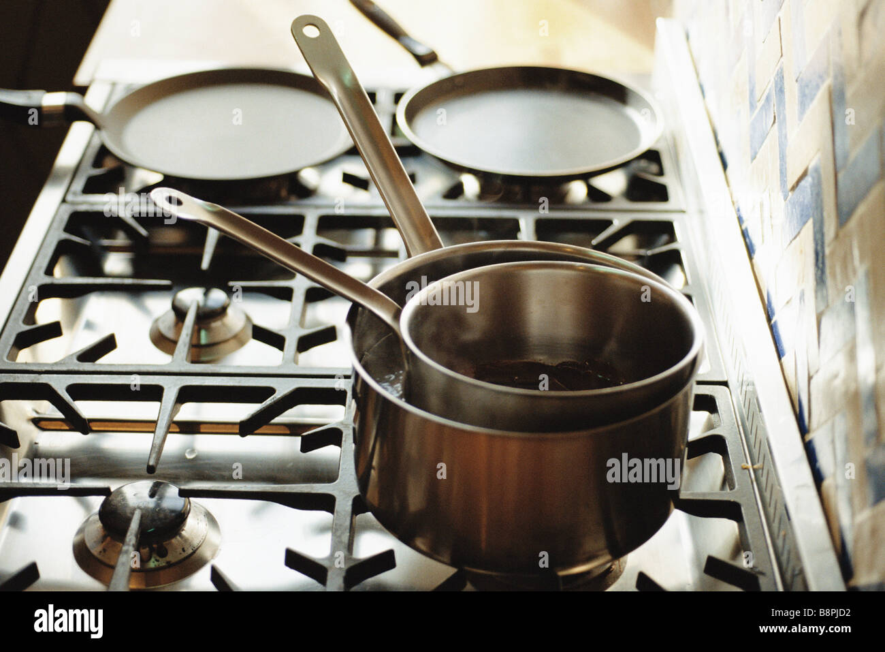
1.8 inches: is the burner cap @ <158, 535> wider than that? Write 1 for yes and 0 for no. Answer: 1
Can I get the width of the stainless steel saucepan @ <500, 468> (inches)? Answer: The stainless steel saucepan @ <500, 468> has a width of 8.2 inches.
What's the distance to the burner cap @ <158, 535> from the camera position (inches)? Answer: The burner cap @ <158, 535> appears at a camera distance of 33.6 inches.
